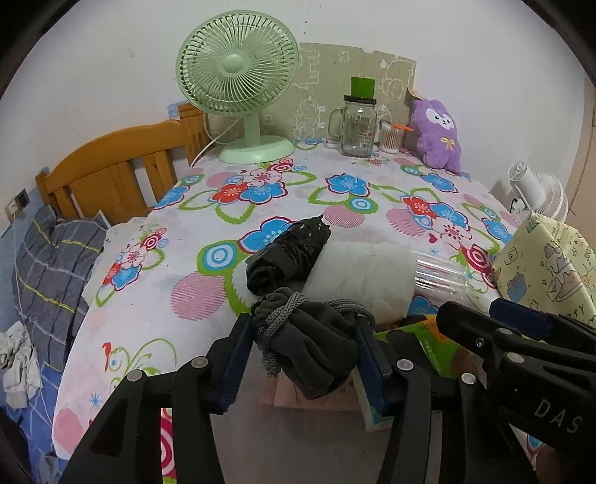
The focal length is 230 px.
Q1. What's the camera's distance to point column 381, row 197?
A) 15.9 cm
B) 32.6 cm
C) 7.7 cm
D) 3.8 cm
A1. B) 32.6 cm

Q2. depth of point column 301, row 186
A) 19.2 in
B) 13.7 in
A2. B) 13.7 in

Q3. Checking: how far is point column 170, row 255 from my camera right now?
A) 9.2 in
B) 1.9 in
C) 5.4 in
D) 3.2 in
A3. A) 9.2 in

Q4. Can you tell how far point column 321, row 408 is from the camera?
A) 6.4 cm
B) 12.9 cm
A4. B) 12.9 cm

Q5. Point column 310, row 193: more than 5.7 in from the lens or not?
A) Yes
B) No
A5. A) Yes

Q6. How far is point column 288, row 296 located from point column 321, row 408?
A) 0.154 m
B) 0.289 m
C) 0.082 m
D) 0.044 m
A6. C) 0.082 m

